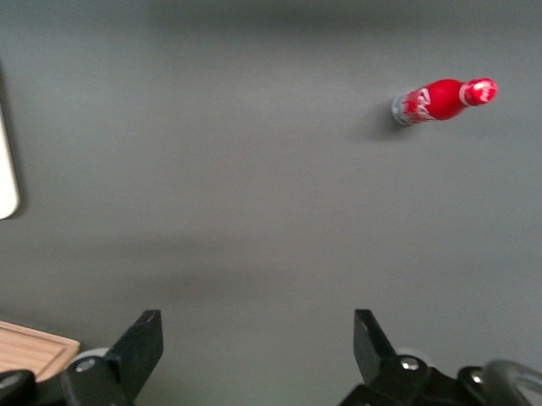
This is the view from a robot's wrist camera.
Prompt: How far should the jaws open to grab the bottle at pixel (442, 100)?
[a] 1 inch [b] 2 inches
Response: b

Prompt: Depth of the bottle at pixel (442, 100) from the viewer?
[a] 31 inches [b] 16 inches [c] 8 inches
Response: b

